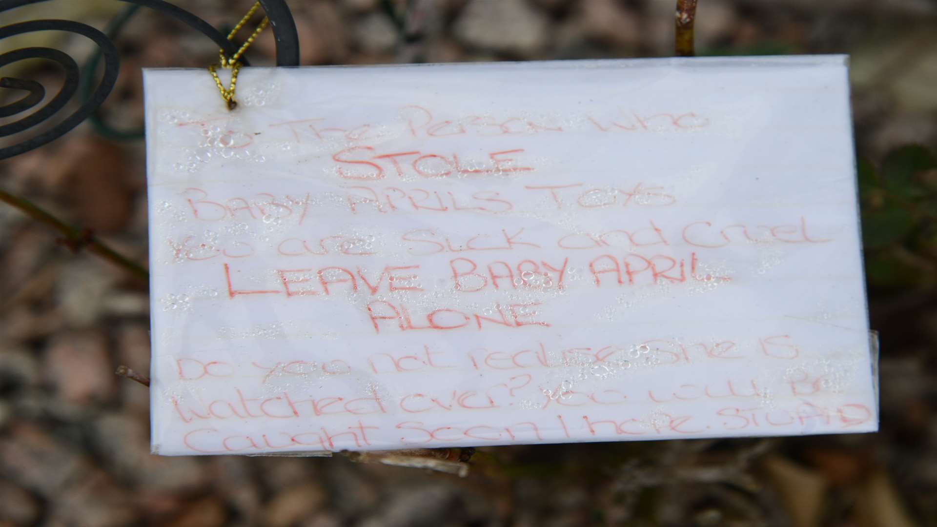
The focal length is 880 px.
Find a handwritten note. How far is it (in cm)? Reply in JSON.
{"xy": [504, 253], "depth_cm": 15.3}
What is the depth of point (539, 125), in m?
0.153
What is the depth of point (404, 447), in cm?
15.3
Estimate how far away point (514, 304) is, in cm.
15.3
